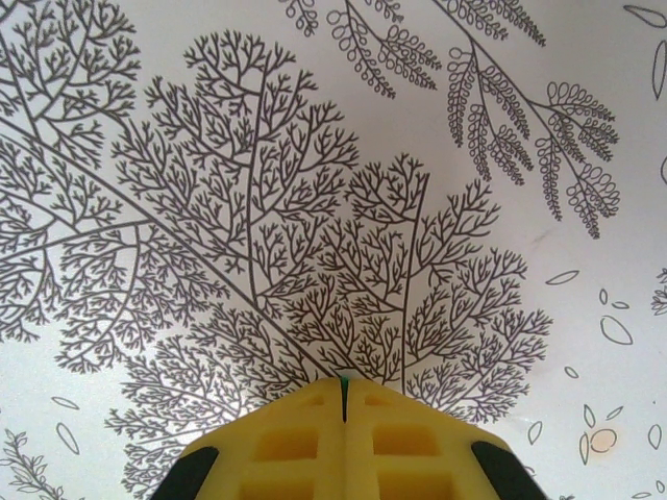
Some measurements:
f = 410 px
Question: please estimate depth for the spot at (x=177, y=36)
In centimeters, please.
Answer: About 7.0 cm.

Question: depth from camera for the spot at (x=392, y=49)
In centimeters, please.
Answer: About 7.4 cm.

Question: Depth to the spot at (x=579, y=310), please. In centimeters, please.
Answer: About 9.3 cm.

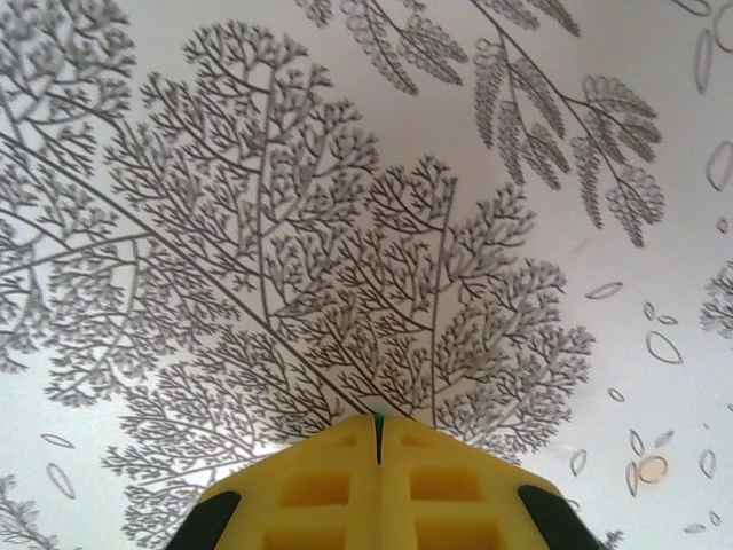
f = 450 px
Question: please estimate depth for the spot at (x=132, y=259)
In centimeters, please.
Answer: About 7.9 cm.

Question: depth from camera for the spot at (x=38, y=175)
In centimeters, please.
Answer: About 7.4 cm.

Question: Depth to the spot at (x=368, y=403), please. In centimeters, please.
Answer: About 9.3 cm.

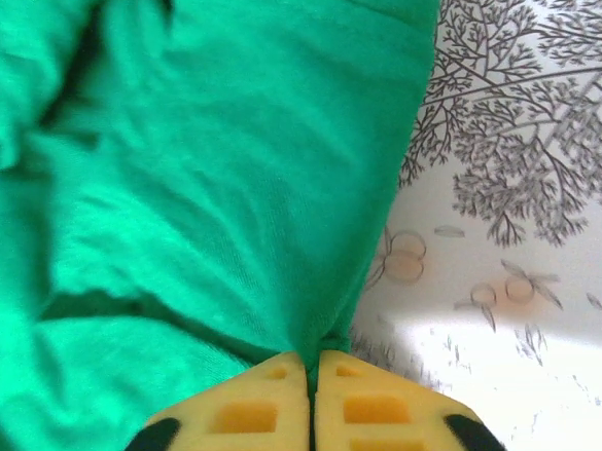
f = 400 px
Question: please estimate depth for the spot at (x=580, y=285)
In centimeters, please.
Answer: About 9.9 cm.

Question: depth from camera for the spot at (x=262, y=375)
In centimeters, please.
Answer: About 7.9 cm.

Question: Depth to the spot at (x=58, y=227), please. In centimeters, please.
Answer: About 14.7 cm.

